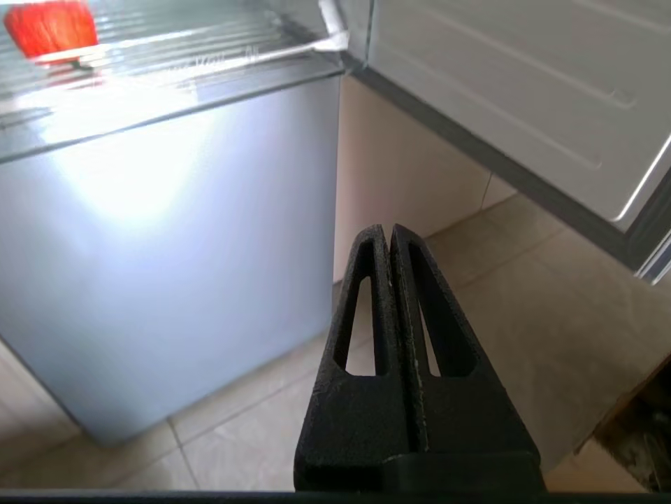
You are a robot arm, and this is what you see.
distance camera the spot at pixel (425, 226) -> The camera's distance to the spot at pixel (425, 226) comes out to 1316 mm.
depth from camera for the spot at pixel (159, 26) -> The spot at pixel (159, 26) appears at a camera distance of 557 mm.
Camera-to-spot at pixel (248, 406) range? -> Along the camera's viewing axis, the spot at pixel (248, 406) is 1082 mm out.
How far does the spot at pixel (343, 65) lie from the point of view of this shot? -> The camera is separated from the spot at pixel (343, 65) by 559 mm.
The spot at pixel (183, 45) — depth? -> From the viewpoint of this photo, the spot at pixel (183, 45) is 566 mm away.
